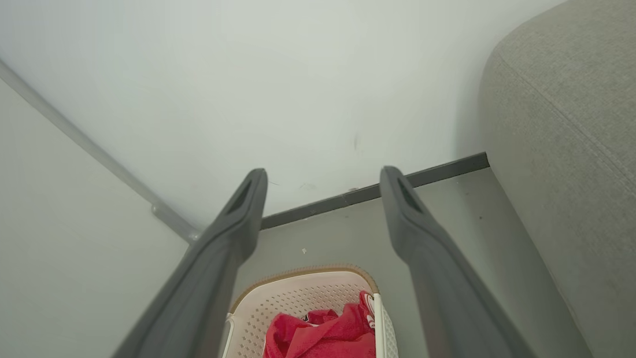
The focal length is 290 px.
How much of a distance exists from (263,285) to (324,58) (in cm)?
44.6

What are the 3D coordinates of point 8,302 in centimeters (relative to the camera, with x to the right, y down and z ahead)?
(-58.1, 23.5, 50.0)

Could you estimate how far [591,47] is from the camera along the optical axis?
0.897 ft

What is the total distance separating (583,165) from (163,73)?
66.4 cm

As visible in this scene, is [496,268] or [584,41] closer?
[584,41]

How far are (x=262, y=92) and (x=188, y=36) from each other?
16.8cm

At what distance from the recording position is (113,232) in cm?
70.4

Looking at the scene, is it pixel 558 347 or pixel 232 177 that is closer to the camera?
pixel 558 347

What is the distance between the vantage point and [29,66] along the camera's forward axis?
0.57 metres

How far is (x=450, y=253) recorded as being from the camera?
78 mm

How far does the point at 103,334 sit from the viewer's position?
24.66 inches

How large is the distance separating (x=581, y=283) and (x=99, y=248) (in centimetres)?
86.9

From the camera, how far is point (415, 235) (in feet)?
0.28

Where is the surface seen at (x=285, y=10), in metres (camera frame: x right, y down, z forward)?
(-0.053, -0.284, 0.467)

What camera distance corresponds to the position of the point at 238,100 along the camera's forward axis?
598 mm

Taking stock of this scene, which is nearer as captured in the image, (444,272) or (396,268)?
(444,272)

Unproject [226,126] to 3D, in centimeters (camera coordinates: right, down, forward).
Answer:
(-21.0, -12.2, 64.7)

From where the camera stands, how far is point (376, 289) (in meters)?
0.44

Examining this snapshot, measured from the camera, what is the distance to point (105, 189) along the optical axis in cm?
71.1

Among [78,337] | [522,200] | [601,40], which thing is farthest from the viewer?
[78,337]

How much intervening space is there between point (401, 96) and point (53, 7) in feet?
2.24

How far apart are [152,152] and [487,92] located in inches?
29.23

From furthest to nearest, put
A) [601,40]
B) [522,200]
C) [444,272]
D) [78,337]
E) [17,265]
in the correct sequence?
[78,337] > [17,265] > [522,200] > [601,40] > [444,272]
